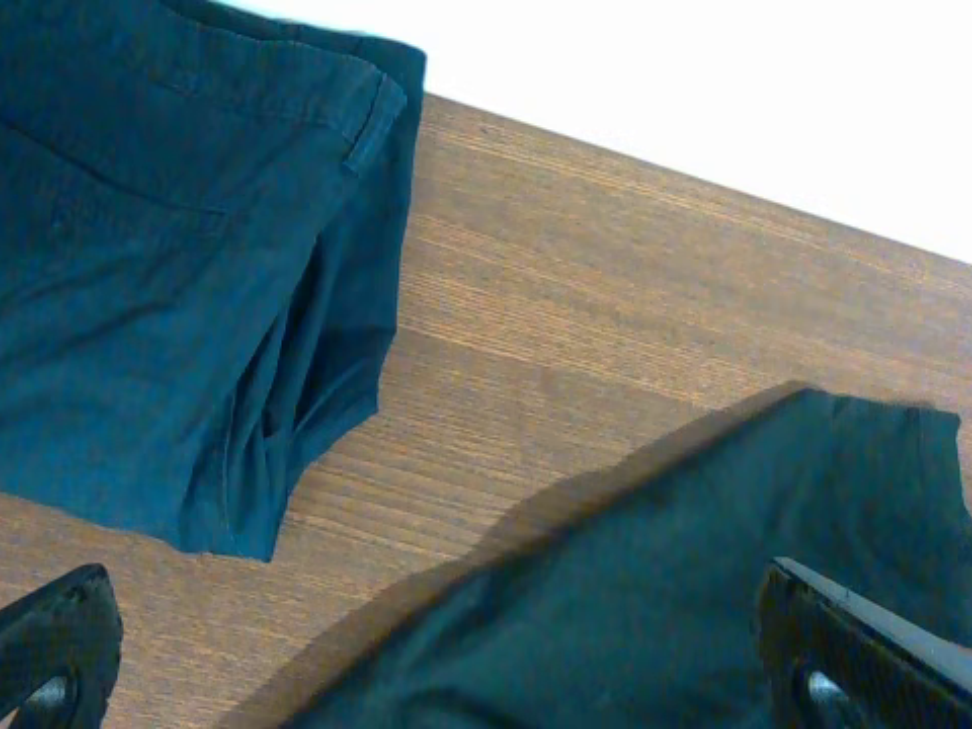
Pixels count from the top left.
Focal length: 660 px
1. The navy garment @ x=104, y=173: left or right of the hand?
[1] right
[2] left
[2]
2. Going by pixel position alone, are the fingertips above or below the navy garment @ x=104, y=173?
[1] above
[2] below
[2]
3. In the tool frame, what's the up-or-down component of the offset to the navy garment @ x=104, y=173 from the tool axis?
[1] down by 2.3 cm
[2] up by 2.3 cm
[2]
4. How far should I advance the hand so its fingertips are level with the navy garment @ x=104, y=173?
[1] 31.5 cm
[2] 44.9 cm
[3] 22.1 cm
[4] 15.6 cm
[3]
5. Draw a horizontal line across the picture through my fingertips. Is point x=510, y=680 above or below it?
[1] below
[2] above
[1]
